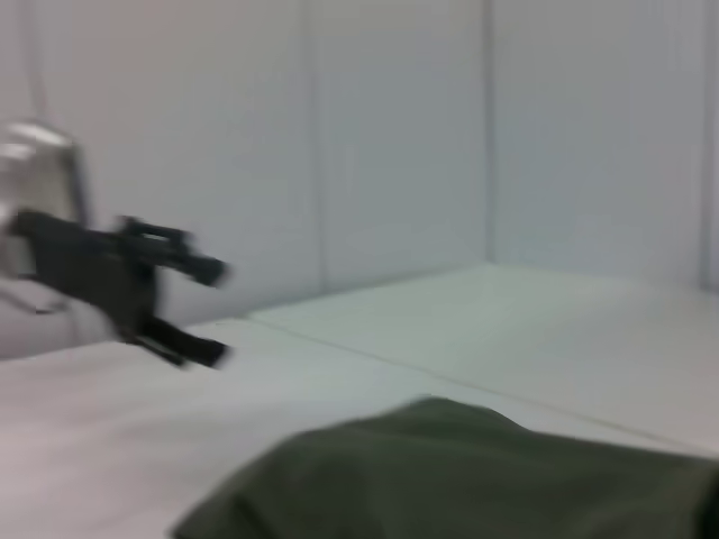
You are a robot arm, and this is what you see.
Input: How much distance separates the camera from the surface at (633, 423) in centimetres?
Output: 55.3 cm
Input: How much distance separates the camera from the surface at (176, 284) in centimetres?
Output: 95.8 cm
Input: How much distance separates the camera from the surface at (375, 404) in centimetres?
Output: 60.8 cm
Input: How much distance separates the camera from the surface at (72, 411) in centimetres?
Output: 62.2 cm
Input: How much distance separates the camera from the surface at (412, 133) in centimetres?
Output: 119.9 cm
